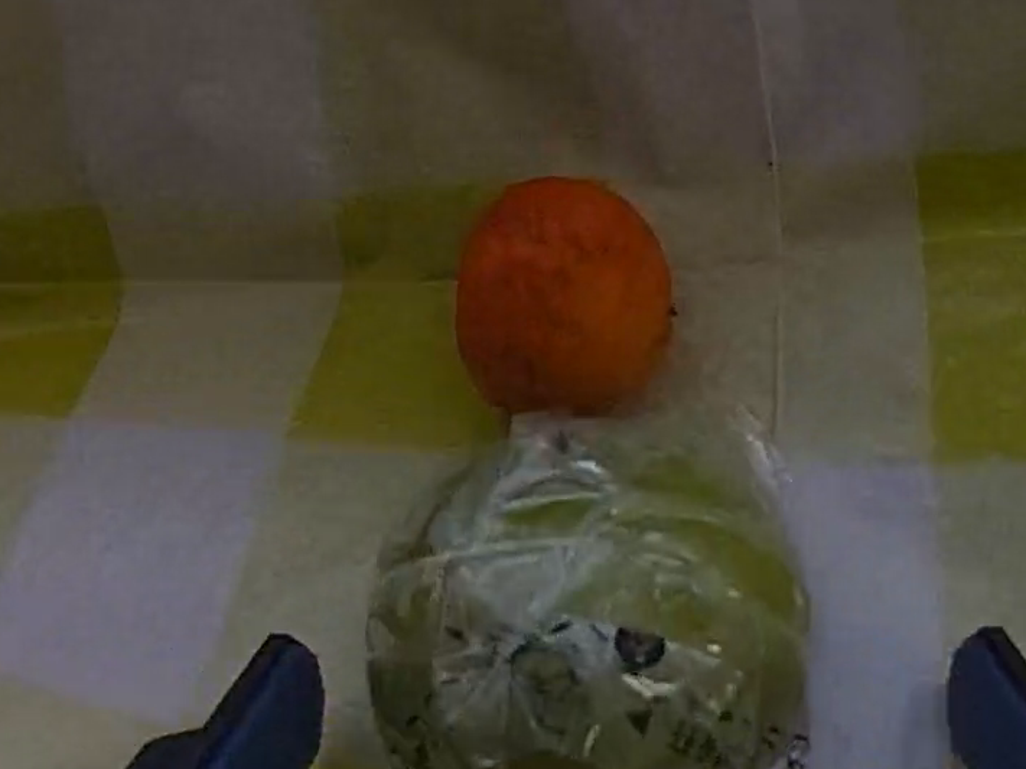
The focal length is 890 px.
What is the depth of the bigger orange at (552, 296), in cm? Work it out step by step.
True size ~ 3.3 cm
Endpoints: (455, 296), (673, 296)
Size in pixels = 673 - 455 = 218 px
Depth = focal length * true size / size in pixels = 890 * 3.3 / 218 = 13.5 cm
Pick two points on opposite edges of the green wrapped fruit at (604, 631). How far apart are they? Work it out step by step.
True size ~ 5.3 cm
Endpoints: (365, 631), (808, 631)
Size in pixels = 808 - 365 = 443 px
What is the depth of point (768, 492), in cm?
13.8
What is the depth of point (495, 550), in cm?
10.0
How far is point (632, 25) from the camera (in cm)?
14.1
